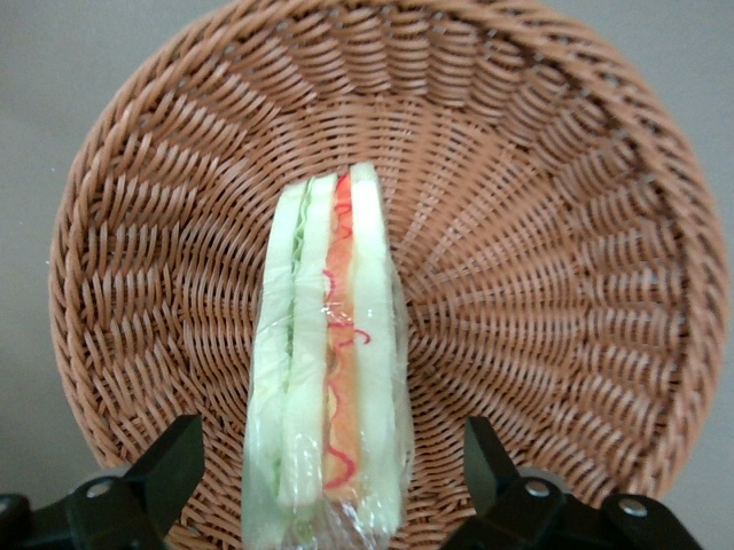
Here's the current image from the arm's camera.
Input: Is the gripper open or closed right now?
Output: It is open.
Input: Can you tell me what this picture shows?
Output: A sandwich in clear plastic wrap lies in a round woven brown basket on a grey surface, with two black gripper fingers reaching in from the bottom of the view.
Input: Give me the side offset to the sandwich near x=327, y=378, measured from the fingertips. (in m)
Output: 0.002 to the left
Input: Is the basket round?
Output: Yes, the basket is round.
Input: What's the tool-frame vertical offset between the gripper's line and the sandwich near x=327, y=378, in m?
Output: 0.024 up
